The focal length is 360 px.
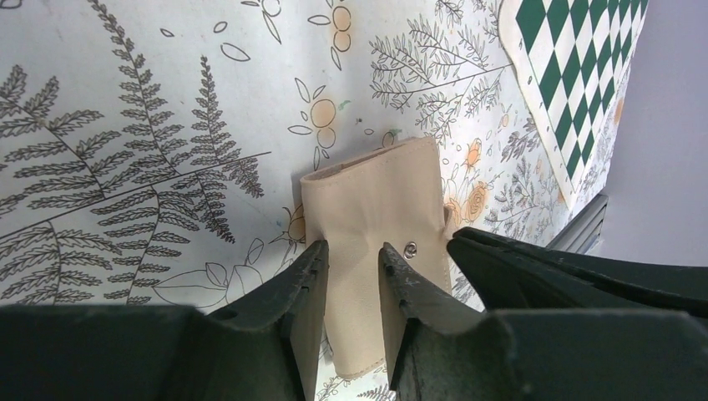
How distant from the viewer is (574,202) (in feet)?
1.530

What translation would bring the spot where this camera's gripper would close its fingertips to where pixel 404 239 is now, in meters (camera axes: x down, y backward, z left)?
(-0.002, -0.028, -0.026)

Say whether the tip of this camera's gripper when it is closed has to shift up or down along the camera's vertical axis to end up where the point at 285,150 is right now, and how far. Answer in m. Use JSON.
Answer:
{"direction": "up", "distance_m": 0.039}

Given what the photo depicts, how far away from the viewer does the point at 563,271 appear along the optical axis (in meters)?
0.145

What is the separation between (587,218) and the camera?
54.4 cm

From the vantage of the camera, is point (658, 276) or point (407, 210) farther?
point (407, 210)

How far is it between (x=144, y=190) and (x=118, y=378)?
86 millimetres

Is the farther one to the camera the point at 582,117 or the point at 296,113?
the point at 582,117

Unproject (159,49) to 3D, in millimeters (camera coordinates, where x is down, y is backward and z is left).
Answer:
(-43, -98, 54)

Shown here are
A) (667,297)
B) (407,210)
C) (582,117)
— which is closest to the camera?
(667,297)

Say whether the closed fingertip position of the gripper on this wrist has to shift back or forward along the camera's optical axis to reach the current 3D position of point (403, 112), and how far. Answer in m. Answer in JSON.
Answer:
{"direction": "forward", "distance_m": 0.028}

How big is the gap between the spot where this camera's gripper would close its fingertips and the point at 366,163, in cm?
3.7

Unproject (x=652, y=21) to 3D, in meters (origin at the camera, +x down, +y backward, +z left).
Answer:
(-0.259, -0.503, -0.420)

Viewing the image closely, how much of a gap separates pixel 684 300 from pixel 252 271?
151mm

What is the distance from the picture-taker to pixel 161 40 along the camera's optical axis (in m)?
0.098

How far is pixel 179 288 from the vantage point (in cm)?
11.8

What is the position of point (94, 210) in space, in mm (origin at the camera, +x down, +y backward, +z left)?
(2, -96, 70)

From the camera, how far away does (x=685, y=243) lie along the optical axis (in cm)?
56.8

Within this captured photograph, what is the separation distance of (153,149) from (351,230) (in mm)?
81

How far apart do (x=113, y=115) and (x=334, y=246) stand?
0.089 metres

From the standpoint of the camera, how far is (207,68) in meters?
0.108

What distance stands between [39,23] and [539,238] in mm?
422

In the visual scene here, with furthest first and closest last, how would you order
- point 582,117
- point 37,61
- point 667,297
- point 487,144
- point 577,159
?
1. point 577,159
2. point 582,117
3. point 487,144
4. point 667,297
5. point 37,61

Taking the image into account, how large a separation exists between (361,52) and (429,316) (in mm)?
116

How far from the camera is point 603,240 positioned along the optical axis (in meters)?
0.652

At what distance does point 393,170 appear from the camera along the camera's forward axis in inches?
6.39
